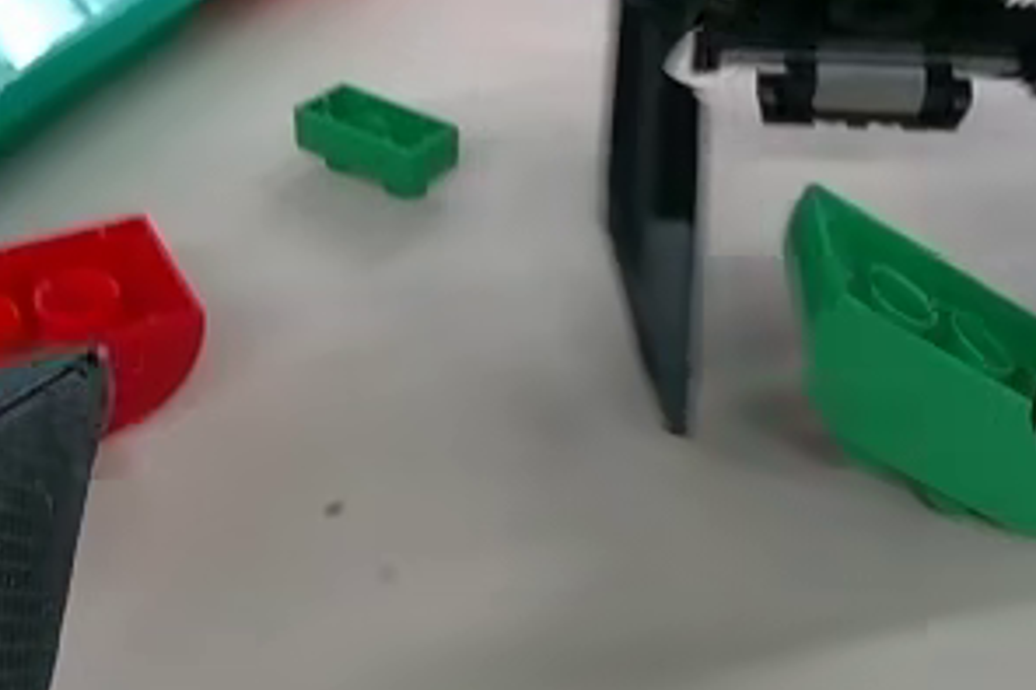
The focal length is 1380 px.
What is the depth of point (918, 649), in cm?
18.4
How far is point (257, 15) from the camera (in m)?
0.349
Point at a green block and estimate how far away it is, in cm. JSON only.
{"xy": [925, 366], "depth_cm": 19.2}
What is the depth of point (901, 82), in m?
0.229
